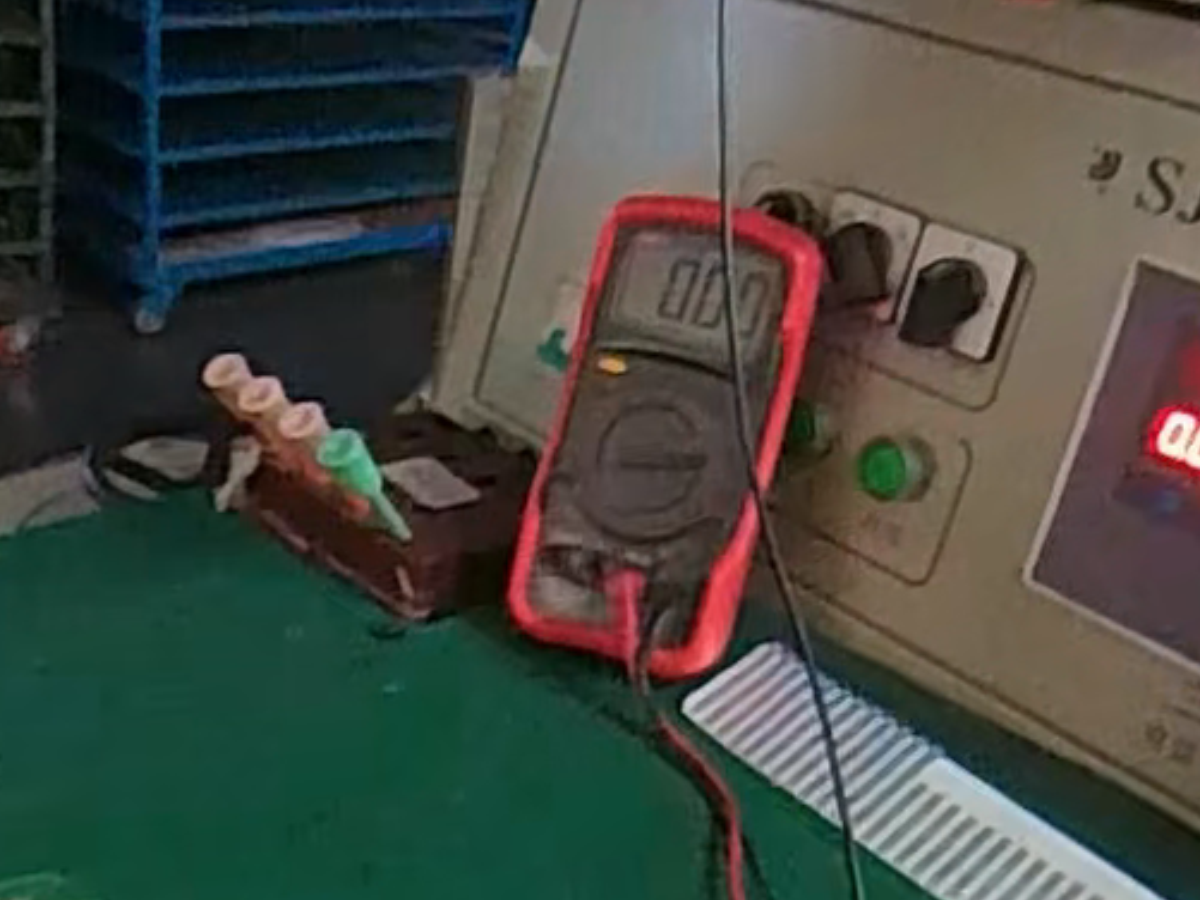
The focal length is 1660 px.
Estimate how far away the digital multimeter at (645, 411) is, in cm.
70.1
